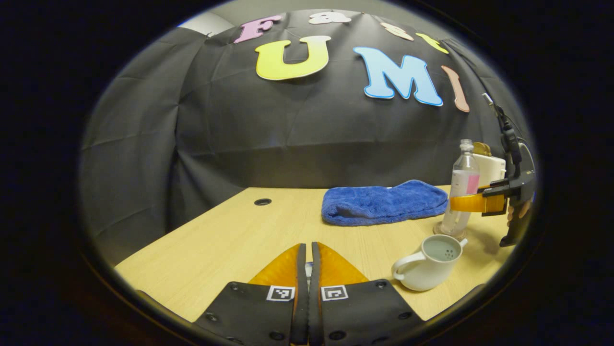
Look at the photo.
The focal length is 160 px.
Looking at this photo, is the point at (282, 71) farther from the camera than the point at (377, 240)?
Yes

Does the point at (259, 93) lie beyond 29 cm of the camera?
Yes

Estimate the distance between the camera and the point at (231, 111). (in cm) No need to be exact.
Roughly 54 cm.

